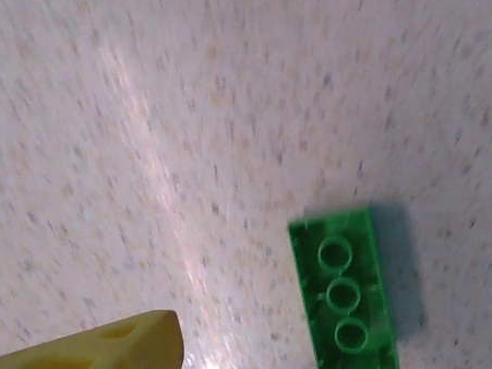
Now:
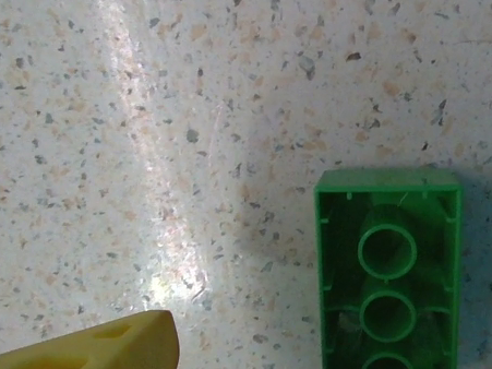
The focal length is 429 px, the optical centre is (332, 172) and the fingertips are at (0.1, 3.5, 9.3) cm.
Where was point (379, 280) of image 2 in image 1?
[336, 275]
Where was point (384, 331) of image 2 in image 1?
[344, 307]
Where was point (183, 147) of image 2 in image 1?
[211, 216]
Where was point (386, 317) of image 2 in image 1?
[346, 298]
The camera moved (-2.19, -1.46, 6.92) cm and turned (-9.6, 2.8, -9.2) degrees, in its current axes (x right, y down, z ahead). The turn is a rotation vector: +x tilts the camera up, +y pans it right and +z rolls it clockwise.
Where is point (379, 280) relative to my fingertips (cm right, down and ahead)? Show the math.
Match in image 1: (336, 275)
Lens distortion: small
With the camera's turn undone = (336, 275) rotated by (9.6, -2.8, 9.2) degrees = (305, 199)
Disparity in y = 199 − 280 = -81 px
Pixels from centre = 199 − 172 = 27 px
Depth = (focal length × move down − pixels from centre × move ahead) / disparity = (429 × (-1.46) − 27 × 6.92) / (-81) = (-626.34 − 186.84) / (-81) = -813.18 / (-81) = 10.0 cm
Right of the camera = (x − centre x) × depth / focal length = (379 − 332) × 10.0 / 429 = 1.1 cm
Down from the camera = (y − centre y) × depth / focal length = (280 − 172) × 10.0 / 429 = 2.5 cm
Offset = (right, down, depth) − fingertips = (1.1, 2.5, 10.0) − (0.1, 3.5, 9.3) = (1.0, -1.0, 0.7) cm
Would closing now pinch that exact spot? maybe
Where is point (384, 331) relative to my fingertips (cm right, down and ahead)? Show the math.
Match in image 1: (344, 307)
Lens distortion: small
With the camera's turn undone = (344, 307) rotated by (9.6, -2.8, 9.2) degrees = (308, 230)
Disparity in y = 230 − 331 = -101 px
Pixels from centre = 230 − 172 = 58 px
Depth = (focal length × move down − pixels from centre × move ahead) / disparity = (429 × (-1.46) − 58 × 6.92) / (-101) = (-626.34 − 401.36) / (-101) = -1027.7 / (-101) = 10.2 cm
Right of the camera = (x − centre x) × depth / focal length = (384 − 332) × 10.2 / 429 = 1.2 cm
Down from the camera = (y − centre y) × depth / focal length = (331 − 172) × 10.2 / 429 = 3.8 cm
Offset = (right, down, depth) − fingertips = (1.2, 3.8, 10.2) − (0.1, 3.5, 9.3) = (1.1, 0.3, 0.9) cm
Would closing now pinch that exact spot? maybe
